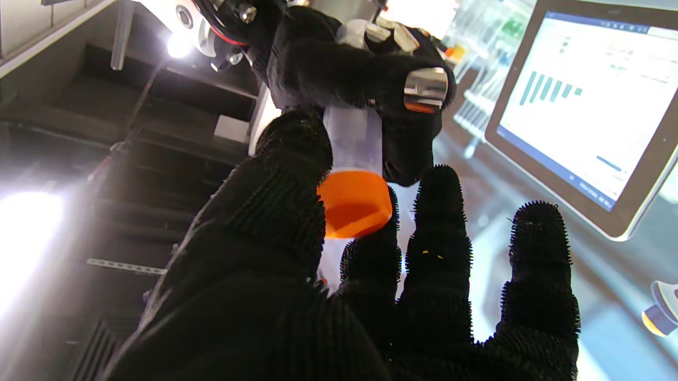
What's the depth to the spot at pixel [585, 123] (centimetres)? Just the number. 61.4
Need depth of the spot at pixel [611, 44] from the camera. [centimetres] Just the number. 60.8
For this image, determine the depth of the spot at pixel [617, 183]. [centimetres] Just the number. 54.2
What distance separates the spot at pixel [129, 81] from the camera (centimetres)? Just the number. 450.4
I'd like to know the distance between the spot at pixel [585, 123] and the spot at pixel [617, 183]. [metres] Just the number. 0.140
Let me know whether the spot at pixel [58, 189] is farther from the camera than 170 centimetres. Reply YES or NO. YES
